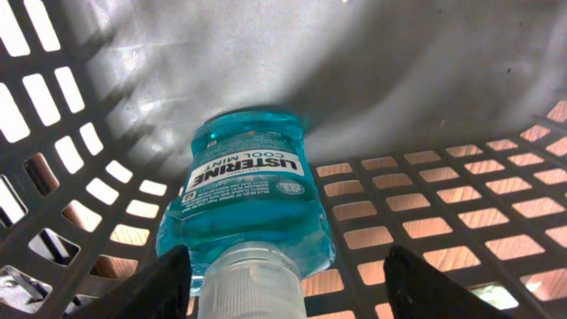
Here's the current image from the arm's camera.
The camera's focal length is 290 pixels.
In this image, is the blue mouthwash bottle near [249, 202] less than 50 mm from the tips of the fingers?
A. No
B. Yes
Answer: B. Yes
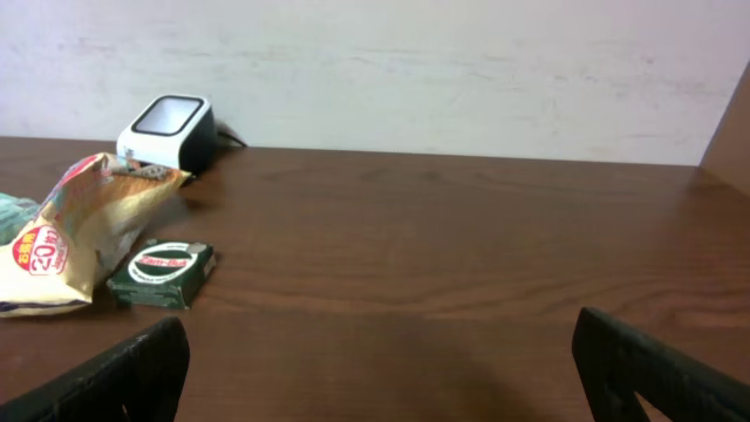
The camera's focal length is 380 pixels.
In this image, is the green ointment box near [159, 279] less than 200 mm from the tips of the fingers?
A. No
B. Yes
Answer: A. No
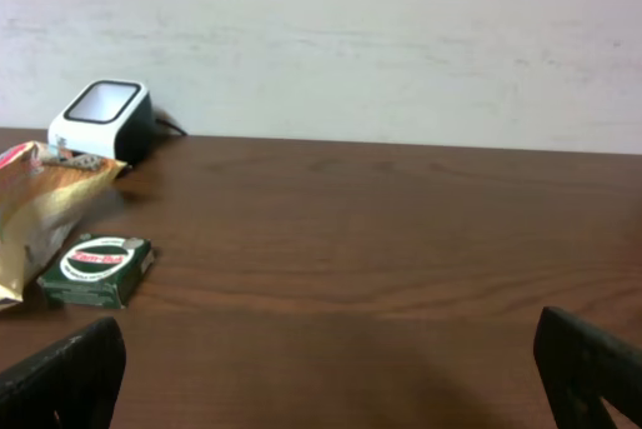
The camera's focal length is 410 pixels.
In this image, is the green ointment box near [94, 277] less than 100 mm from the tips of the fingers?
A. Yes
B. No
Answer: B. No
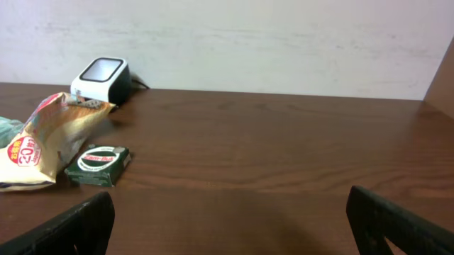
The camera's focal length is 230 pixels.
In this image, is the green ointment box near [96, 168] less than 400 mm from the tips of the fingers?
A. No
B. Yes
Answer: B. Yes
